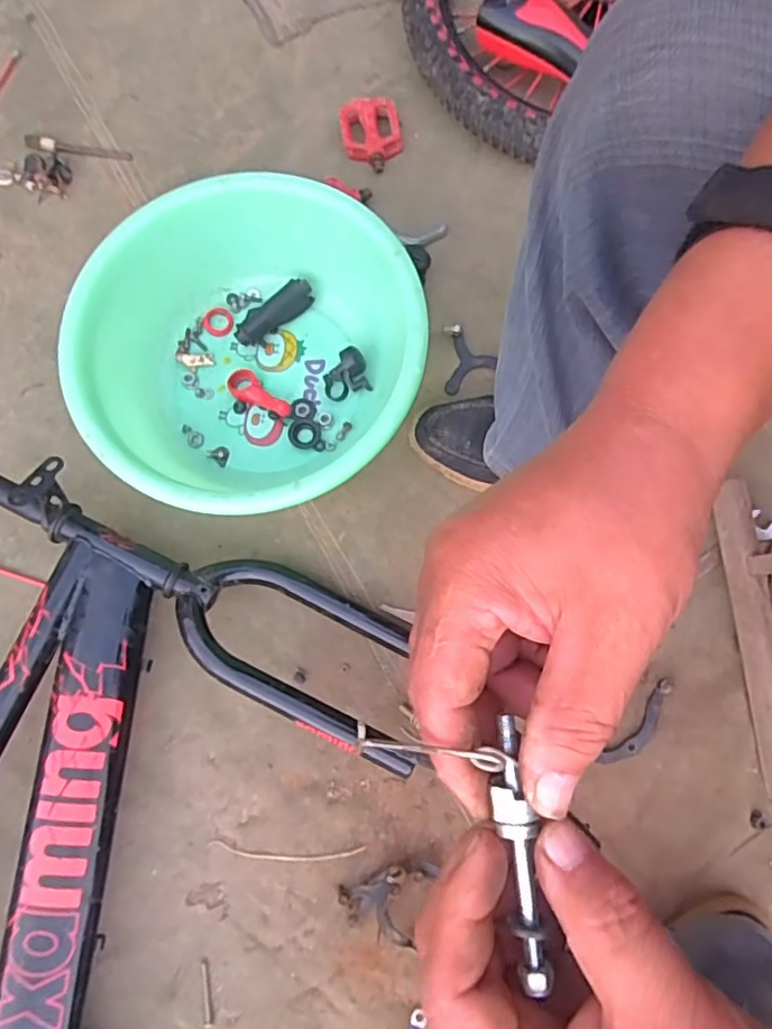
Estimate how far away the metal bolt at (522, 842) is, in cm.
19.6
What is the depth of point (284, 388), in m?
0.613
